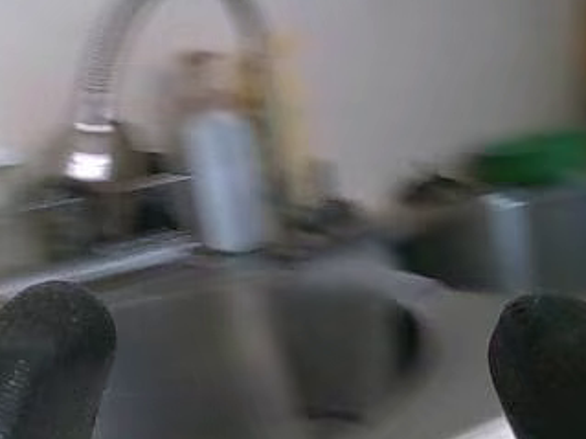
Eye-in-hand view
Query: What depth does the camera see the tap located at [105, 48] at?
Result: Around 49.3 cm.
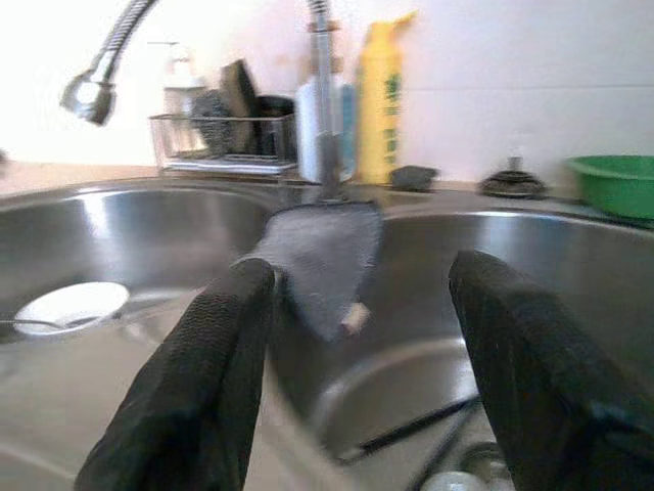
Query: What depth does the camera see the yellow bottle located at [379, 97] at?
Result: Around 48.4 cm.
